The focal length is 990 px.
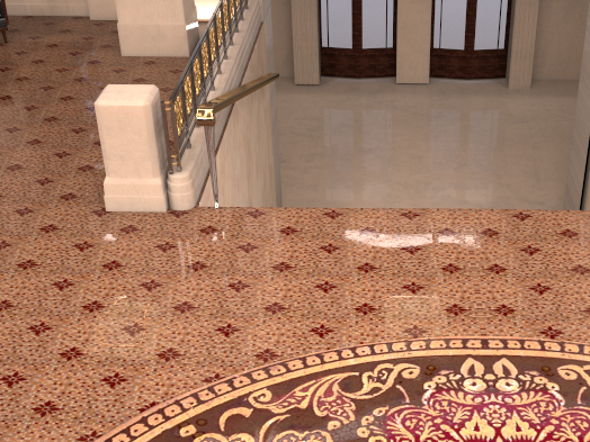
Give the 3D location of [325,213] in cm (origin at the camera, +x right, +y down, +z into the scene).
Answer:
(23, -5, 749)

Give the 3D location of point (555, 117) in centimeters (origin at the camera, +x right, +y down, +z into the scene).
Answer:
(457, -181, 1771)

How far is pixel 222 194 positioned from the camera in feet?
28.9

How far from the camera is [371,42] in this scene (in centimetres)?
1939

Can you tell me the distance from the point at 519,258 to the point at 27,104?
5.12m

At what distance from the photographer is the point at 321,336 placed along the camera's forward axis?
5947mm

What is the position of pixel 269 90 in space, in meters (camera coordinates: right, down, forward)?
(-0.29, -1.56, 12.74)

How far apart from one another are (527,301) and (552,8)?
1388cm

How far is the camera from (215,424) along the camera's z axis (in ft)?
17.1

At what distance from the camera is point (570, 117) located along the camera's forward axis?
1769 cm

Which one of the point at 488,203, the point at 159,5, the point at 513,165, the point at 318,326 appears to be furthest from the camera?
the point at 513,165

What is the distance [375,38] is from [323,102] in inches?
69.6

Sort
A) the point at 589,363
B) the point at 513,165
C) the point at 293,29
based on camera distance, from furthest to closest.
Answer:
the point at 293,29, the point at 513,165, the point at 589,363

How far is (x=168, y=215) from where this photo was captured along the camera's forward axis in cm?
753

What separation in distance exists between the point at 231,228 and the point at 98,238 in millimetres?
925

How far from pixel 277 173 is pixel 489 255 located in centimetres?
698

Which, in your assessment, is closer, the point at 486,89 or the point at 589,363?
the point at 589,363

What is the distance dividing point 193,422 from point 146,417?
26cm

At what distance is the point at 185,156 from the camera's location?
25.7ft

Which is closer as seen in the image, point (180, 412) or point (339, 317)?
point (180, 412)

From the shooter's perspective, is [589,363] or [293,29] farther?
[293,29]

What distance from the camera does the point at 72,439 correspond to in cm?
514

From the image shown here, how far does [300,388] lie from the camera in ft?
18.0
